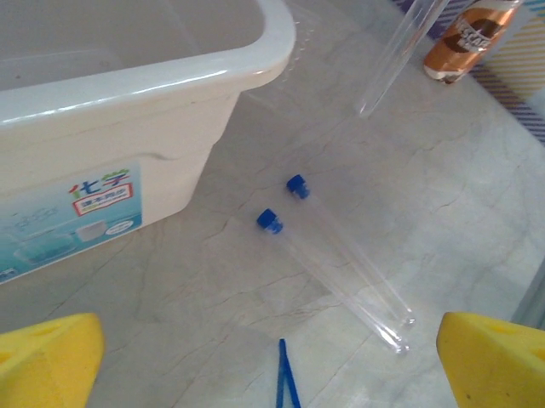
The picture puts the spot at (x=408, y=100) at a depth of 42.1 cm.
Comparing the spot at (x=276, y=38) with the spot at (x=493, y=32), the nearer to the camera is the spot at (x=276, y=38).
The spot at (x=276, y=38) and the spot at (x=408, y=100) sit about 34.8 cm from each other.
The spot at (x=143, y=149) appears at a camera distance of 14.7 cm.
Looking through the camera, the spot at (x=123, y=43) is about 29.2 cm away.
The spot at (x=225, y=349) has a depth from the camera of 23.5 cm.
